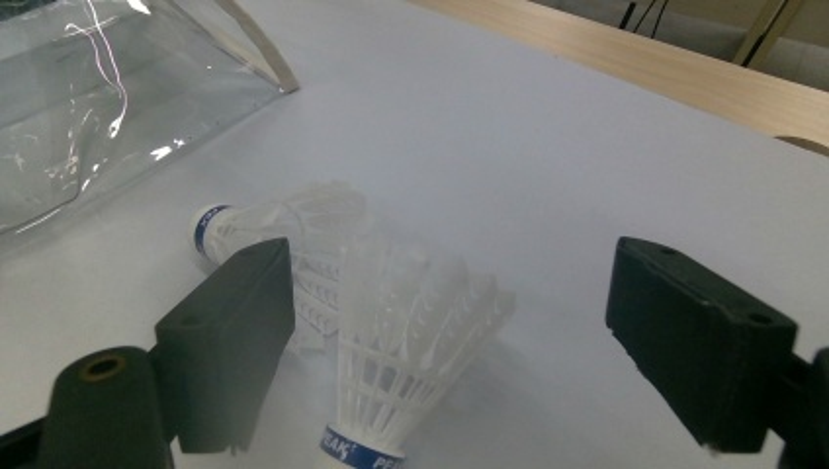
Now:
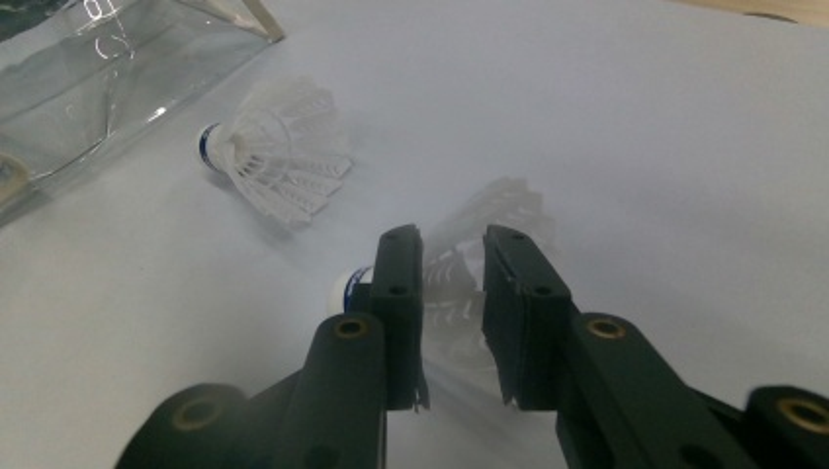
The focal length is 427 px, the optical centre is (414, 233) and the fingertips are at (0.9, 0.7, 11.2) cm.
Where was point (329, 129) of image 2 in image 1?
[352, 231]
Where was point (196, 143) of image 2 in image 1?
[191, 227]
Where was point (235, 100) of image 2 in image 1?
[237, 162]
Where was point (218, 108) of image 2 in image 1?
[214, 167]
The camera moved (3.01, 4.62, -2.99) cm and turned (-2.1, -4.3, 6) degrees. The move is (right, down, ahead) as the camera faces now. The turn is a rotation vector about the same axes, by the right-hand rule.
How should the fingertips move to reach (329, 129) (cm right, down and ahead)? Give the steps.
Match in image 1: (352, 231)
Lens distortion: small
With the camera's turn undone = (352, 231) rotated by (2.1, 4.3, -6) degrees = (384, 220)
Shift in y = 220 - 129 = 91 px
Pixels from centre = 220 - 233 = -13 px
Depth = (focal length × move down - pixels from centre × move ahead) / shift = (427 × 4.62 - (-13) × (-2.99)) / 91 = (1972.74 - 38.87) / 91 = 1933.87 / 91 = 21.3 cm
Right of the camera = (x - centre x) × depth / focal length = (329 - 414) × 21.3 / 427 = -4.2 cm
Down from the camera = (y - centre y) × depth / focal length = (129 - 233) × 21.3 / 427 = -5.2 cm
From the fingertips = (right, down, depth) - fingertips = (-4.2, -5.2, 21.3) - (0.9, 0.7, 11.2) = (-5.1, -5.9, 10.1) cm
Between the fingers? no
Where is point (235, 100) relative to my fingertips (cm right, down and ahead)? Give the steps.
Match in image 1: (237, 162)
Lens distortion: small
With the camera's turn undone = (237, 162) rotated by (2.1, 4.3, -6) degrees = (265, 165)
Shift in y = 165 - 100 = 65 px
Pixels from centre = 165 - 233 = -68 px
Depth = (focal length × move down - pixels from centre × move ahead) / shift = (427 × 4.62 - (-68) × (-2.99)) / 65 = (1972.74 - 203.32) / 65 = 1769.42 / 65 = 27.2 cm
Right of the camera ≈ -11.5 cm
Down from the camera ≈ -8.6 cm
From the fingertips = (right, down, depth) - fingertips = (-11.5, -8.6, 27.2) - (0.9, 0.7, 11.2) = (-12.4, -9.3, 16.0) cm
Between the fingers? no
